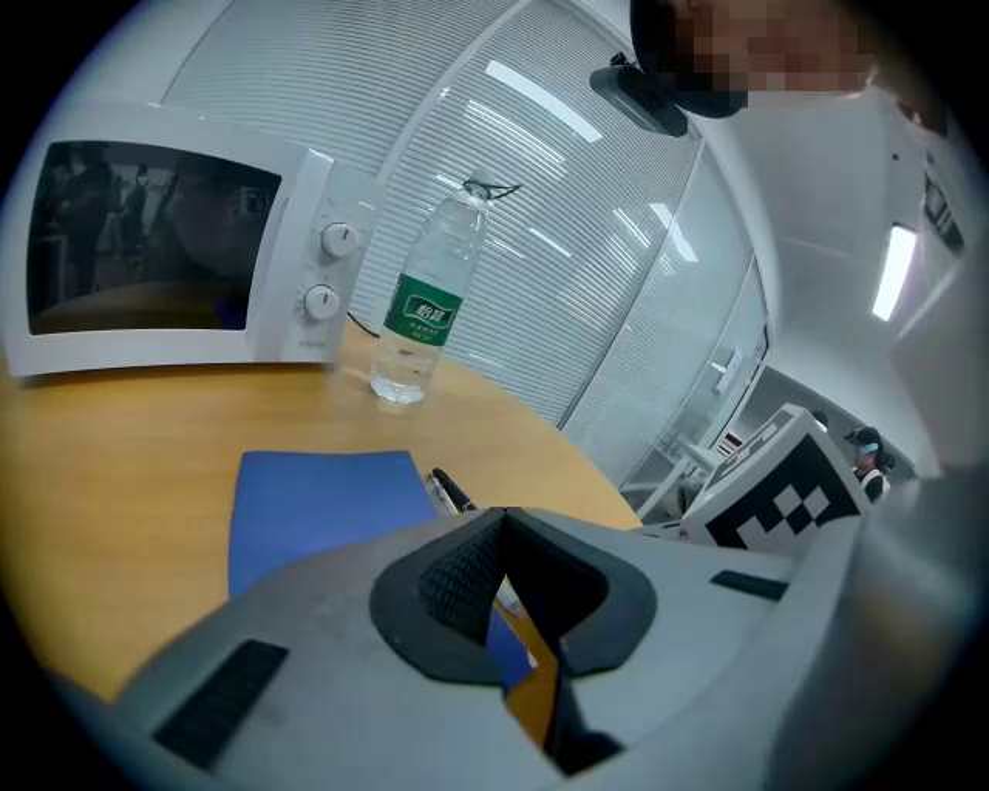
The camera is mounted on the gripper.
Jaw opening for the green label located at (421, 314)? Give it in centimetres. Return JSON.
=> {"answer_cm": 8}
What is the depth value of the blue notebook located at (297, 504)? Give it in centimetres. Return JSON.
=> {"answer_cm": 13}
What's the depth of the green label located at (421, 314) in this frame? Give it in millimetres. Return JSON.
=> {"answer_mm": 264}
